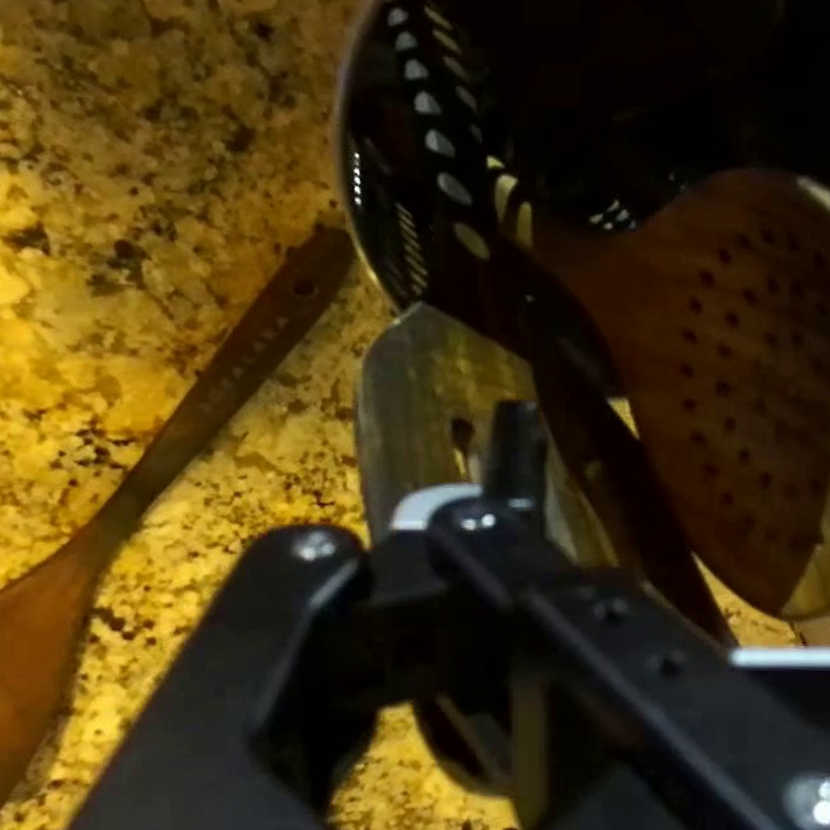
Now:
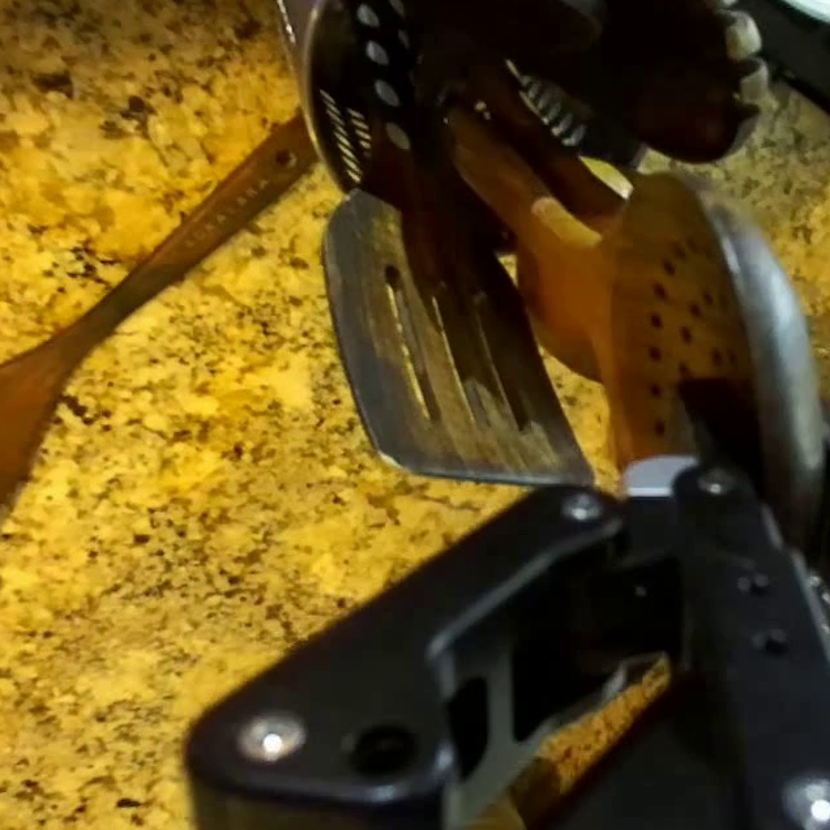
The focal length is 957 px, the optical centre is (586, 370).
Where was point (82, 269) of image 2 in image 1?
[93, 454]
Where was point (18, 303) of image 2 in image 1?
[27, 504]
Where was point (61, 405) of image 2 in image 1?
[95, 619]
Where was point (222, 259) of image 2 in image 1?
[253, 420]
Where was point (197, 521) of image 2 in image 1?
hidden
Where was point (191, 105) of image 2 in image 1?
[188, 241]
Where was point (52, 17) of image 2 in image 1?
[13, 161]
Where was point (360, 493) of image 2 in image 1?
hidden
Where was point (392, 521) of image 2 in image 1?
hidden
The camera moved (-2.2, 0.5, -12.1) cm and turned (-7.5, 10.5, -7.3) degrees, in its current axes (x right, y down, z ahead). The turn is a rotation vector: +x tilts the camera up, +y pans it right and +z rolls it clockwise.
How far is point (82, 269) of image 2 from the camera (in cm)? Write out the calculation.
Same point in image 1: (93, 454)
Lens distortion: small
Without the rotation = (93, 454) rotated by (7.5, -10.5, 7.3) degrees = (-155, 248)
Shift in x = -155 - 82 = -237 px
Pixels from centre = -155 - 586 = -741 px
Depth = (focal length * move right - pixels from centre * move ahead) / shift = (957 * (-2.2) - (-741) * (-12.1)) / (-237) = (-2105.4 - 8966.1) / (-237) = -11071.5 / (-237) = 46.7 cm
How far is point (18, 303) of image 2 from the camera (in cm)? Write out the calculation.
Same point in image 1: (27, 504)
Lens distortion: small
Without the rotation = (27, 504) rotated by (7.5, -10.5, 7.3) degrees = (-242, 294)
Shift in x = -242 - 18 = -260 px
Pixels from centre = -242 - 586 = -828 px
Depth = (focal length * move right - pixels from centre * move ahead) / shift = (957 * (-2.2) - (-828) * (-12.1)) / (-260) = (-2105.4 - 10018.8) / (-260) = -12124.2 / (-260) = 46.6 cm
